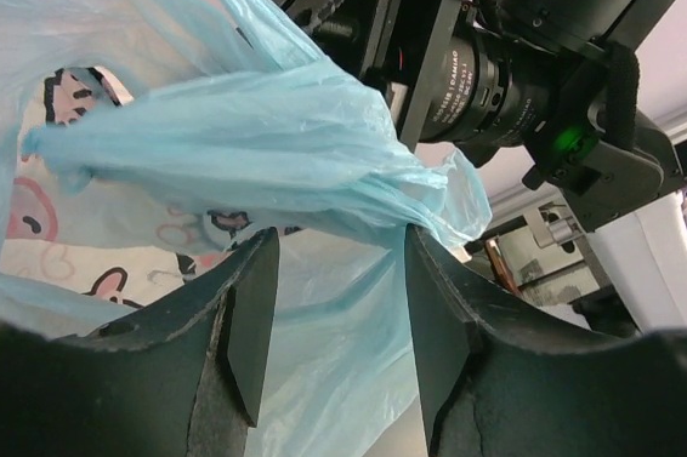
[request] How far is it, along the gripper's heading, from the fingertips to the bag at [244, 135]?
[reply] 1.5 centimetres
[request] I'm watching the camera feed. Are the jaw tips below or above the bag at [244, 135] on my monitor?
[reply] below
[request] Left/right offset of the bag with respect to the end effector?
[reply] 2.7 centimetres to the left
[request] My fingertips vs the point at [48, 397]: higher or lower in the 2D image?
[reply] higher
